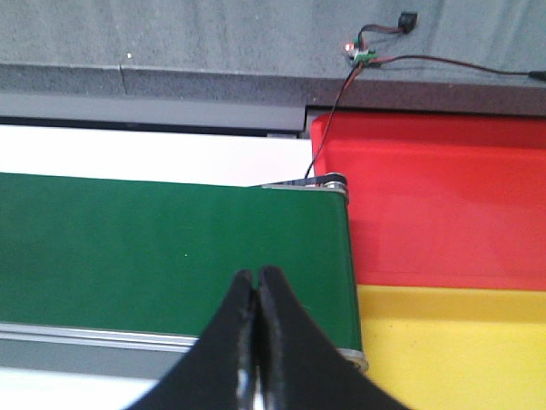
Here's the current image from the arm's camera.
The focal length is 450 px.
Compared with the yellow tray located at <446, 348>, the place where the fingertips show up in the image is higher.
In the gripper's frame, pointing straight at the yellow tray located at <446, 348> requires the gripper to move down.
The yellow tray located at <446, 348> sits 12.2 in from the gripper's fingertips.
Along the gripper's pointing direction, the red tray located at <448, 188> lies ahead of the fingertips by 14.7 in.
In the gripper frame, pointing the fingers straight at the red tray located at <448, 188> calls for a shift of 8.4 in to the right and 4.5 in down.
